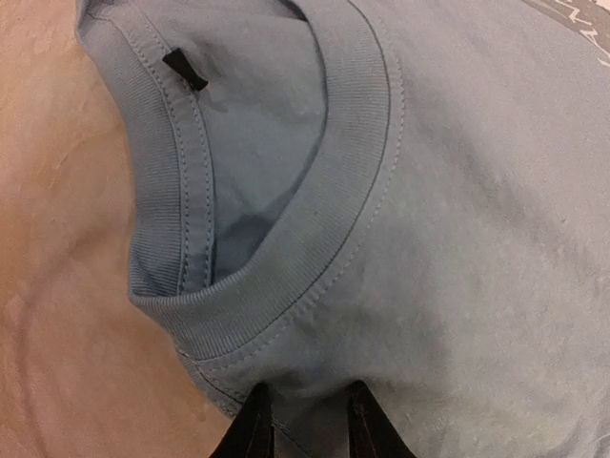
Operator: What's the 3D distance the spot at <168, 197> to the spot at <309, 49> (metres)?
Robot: 0.065 m
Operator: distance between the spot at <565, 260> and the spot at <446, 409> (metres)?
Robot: 0.064 m
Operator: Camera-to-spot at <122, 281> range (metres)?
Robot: 0.101 m
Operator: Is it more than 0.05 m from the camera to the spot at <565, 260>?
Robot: yes
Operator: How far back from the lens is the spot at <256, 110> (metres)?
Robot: 0.098 m
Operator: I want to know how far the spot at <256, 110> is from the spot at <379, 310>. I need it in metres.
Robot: 0.069 m
